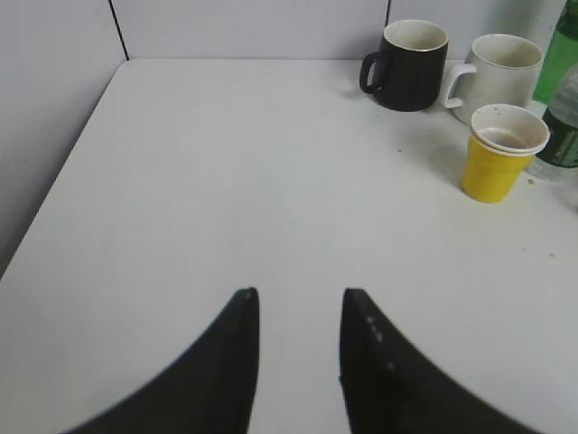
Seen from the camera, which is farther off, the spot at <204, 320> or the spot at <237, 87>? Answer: spot at <237, 87>
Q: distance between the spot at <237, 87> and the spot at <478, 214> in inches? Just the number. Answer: 14.2
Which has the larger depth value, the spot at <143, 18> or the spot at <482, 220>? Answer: spot at <143, 18>
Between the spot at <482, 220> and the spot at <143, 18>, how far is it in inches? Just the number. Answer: 20.8
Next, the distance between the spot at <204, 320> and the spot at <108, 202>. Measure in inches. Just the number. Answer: 7.2
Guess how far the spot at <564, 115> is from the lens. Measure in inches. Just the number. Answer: 17.7
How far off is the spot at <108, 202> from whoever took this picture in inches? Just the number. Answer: 18.8
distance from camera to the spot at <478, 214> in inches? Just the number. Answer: 18.4
